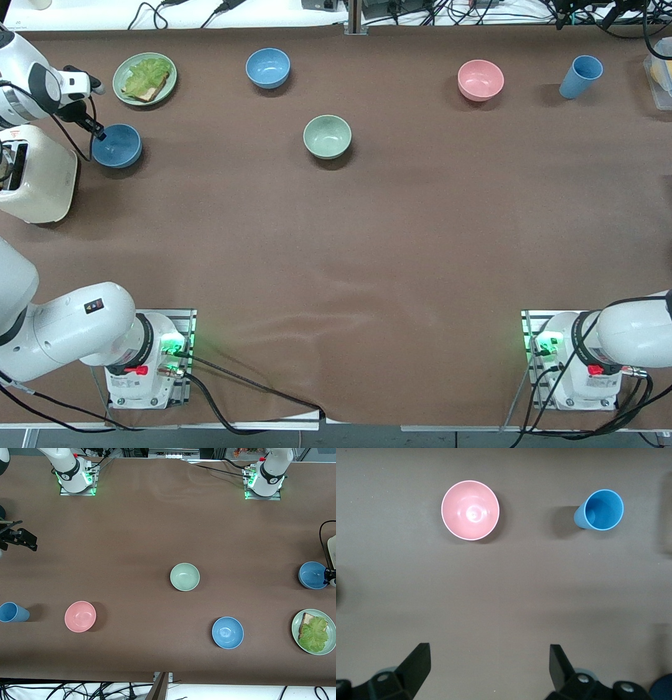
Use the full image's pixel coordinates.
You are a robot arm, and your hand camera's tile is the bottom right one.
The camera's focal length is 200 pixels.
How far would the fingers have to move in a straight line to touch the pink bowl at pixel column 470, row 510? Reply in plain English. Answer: The distance from the fingertips to the pink bowl at pixel column 470, row 510 is 417 mm.
